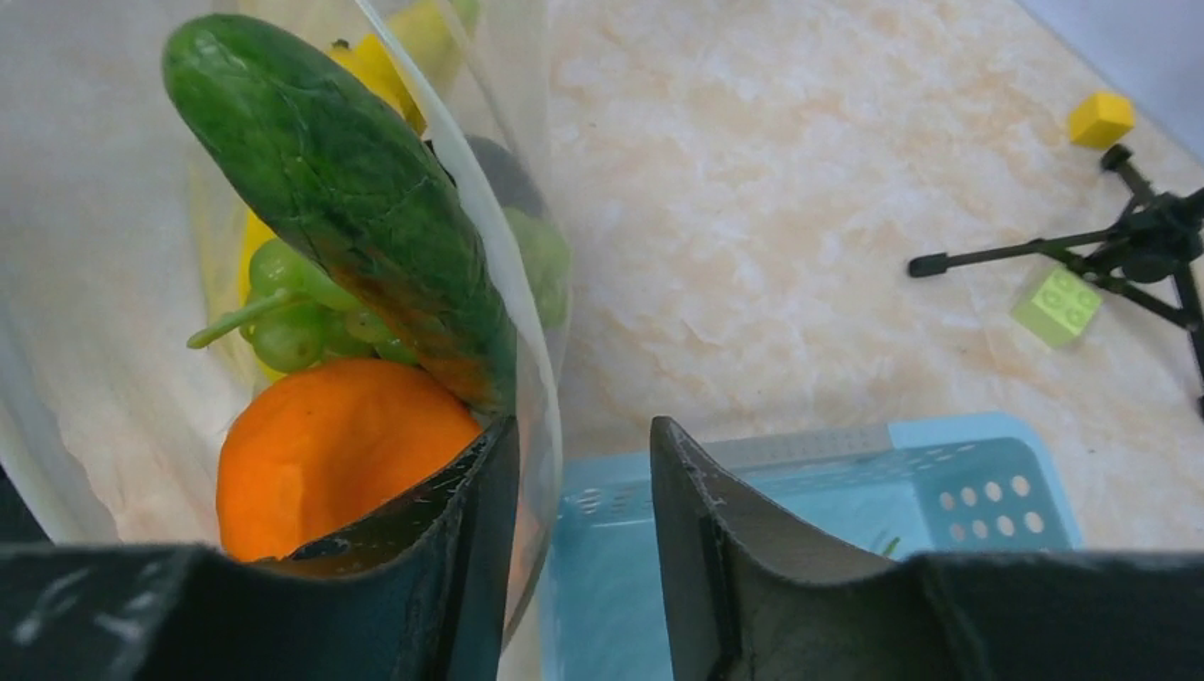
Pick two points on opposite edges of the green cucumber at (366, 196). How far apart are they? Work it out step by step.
Physical span ≈ 2.8 cm
Opposite edges: (307, 256), (420, 143)
Span in pixels = √((420 − 307)² + (256 − 143)²) = 160 px
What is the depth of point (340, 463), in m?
0.154
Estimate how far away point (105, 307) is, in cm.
31.9
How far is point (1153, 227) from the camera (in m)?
0.322
